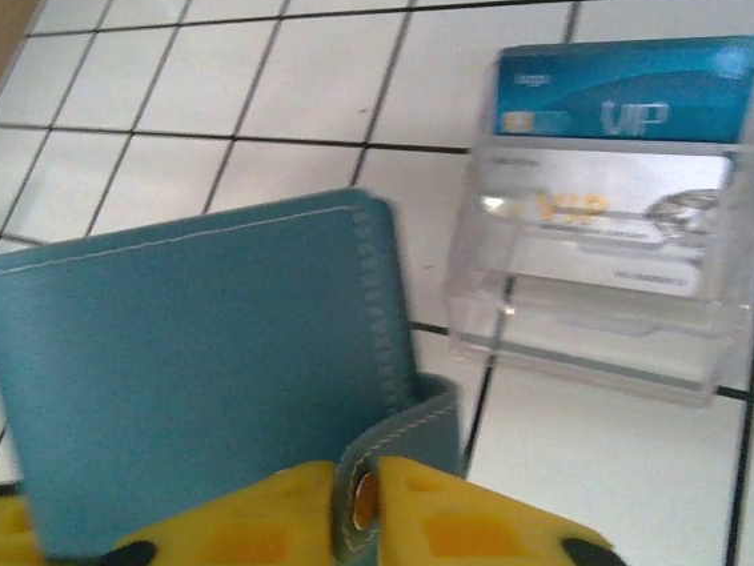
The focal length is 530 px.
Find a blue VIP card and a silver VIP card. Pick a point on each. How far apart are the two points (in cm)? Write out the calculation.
Blue VIP card: at (685, 89), depth ≈ 18.8 cm
Silver VIP card: at (614, 219), depth ≈ 20.1 cm
Offset across the image ≈ 4.9 cm
Depth offset = 20.1 − 18.8 = 1.3 cm
Total distance = √(offset across the image² + depth offset²) = √(4.9² + 1.3²) = 5.1 cm
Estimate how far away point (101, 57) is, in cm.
44.7
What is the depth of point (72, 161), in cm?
41.6
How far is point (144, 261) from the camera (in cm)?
8.6
